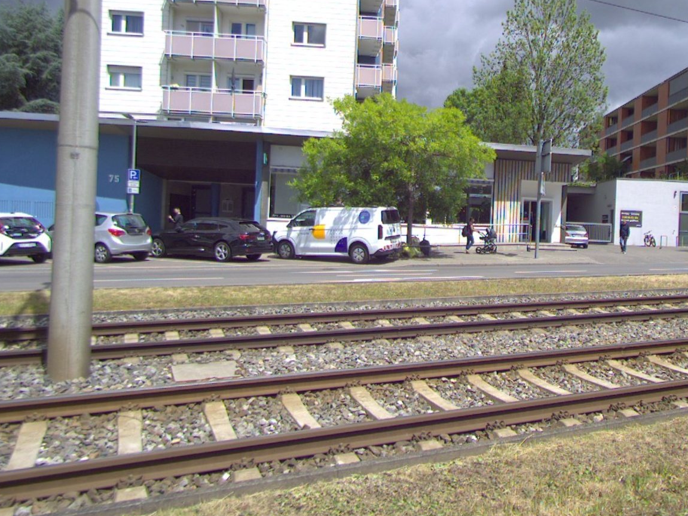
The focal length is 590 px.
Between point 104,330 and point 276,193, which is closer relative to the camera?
point 104,330

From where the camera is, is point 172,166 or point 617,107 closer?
point 172,166

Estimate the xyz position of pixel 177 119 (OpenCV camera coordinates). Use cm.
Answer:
(-724, -588, 2669)

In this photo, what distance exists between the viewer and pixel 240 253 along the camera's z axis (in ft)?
75.6

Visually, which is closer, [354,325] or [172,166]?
[354,325]

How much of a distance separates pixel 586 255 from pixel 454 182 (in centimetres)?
658

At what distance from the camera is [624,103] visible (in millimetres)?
69032

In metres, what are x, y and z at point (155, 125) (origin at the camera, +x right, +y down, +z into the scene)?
(-8.36, -5.73, 27.42)

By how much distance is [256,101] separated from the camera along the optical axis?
30.8 metres

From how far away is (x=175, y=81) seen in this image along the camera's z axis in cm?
3222

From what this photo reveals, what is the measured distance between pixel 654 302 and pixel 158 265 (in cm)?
1378

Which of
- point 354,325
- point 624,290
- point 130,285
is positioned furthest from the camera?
point 624,290

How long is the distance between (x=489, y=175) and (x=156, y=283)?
20157 millimetres

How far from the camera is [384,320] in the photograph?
9306 millimetres

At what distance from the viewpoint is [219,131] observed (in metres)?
27.4

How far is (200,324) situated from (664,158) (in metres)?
58.8

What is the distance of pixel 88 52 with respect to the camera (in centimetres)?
580

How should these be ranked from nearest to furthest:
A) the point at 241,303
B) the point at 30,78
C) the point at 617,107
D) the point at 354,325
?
the point at 354,325 → the point at 241,303 → the point at 30,78 → the point at 617,107

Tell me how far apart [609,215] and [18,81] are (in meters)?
48.5

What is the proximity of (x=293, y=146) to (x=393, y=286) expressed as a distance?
58.7ft

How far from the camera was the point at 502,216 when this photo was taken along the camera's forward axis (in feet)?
96.4

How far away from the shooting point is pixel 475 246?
86.3 ft

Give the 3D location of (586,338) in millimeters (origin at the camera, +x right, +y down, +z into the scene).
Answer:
(3310, 1066, 7778)
